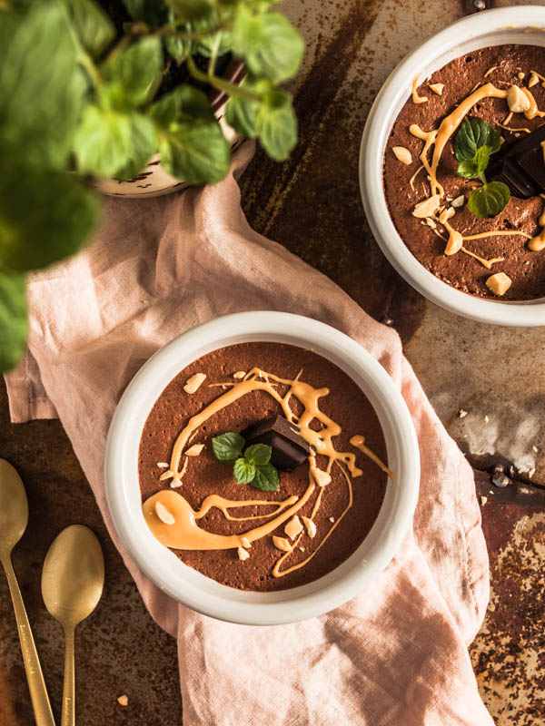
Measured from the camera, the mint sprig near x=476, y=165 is 13 in away.
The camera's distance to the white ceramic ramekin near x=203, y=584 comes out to 13 in.
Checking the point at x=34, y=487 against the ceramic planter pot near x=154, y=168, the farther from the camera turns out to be the point at x=34, y=487.
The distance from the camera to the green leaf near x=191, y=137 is 11 in.
